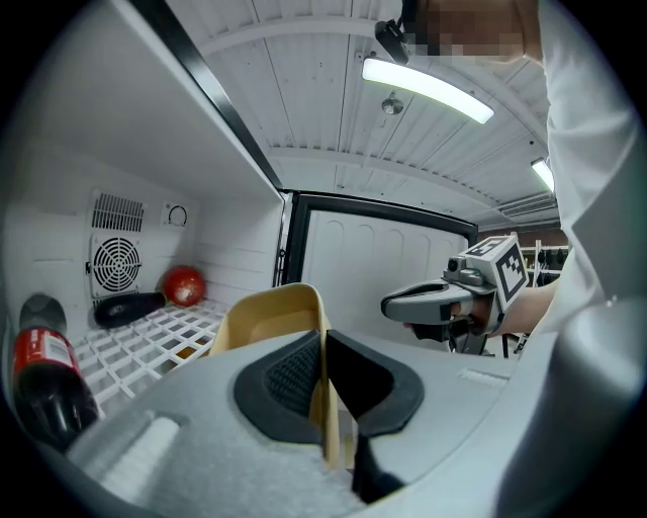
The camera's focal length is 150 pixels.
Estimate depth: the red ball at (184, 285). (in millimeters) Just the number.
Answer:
222
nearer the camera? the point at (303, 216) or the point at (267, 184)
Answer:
point at (267, 184)
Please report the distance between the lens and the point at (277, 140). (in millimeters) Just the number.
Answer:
2136
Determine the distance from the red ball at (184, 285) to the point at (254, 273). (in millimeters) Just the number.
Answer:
138
